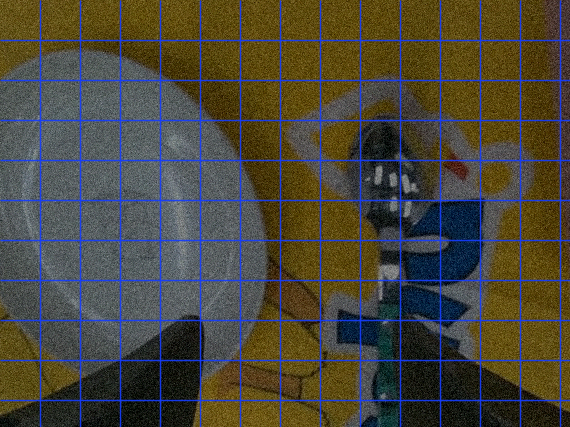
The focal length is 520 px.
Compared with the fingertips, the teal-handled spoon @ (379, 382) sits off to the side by 0.043m to the right.
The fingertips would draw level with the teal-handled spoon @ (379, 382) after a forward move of 0.052m.
